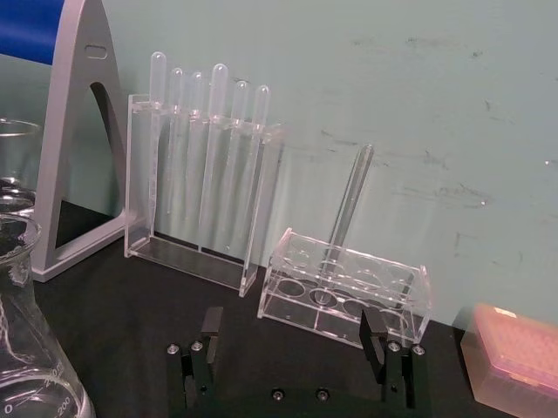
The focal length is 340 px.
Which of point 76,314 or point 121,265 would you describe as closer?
point 76,314

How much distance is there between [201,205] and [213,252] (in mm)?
63

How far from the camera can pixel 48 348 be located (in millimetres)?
184

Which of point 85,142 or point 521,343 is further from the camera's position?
point 85,142

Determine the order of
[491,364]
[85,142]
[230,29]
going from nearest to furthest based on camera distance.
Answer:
[491,364]
[230,29]
[85,142]

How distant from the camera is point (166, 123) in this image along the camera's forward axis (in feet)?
1.31

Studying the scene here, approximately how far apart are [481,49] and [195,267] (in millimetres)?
366

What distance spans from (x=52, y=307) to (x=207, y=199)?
0.19m

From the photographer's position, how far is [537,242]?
34.4 centimetres

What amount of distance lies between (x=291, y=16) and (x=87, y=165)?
1.101ft

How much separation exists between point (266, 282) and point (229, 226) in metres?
0.13

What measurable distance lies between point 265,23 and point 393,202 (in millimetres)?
230

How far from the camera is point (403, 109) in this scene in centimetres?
33.8

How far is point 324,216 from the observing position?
397 millimetres

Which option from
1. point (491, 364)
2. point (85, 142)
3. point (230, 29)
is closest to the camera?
point (491, 364)

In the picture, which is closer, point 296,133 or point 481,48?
point 481,48

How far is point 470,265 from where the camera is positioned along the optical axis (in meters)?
0.37

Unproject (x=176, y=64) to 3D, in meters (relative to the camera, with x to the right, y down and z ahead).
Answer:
(-0.115, -0.166, 0.392)

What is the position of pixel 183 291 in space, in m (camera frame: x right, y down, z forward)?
(-0.099, 0.087, 0.364)

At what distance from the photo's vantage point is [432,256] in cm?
37.8

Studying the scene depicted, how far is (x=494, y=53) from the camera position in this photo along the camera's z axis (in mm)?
302

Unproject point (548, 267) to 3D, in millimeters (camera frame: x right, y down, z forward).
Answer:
(280, 60, 349)

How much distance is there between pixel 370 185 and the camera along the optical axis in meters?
0.37
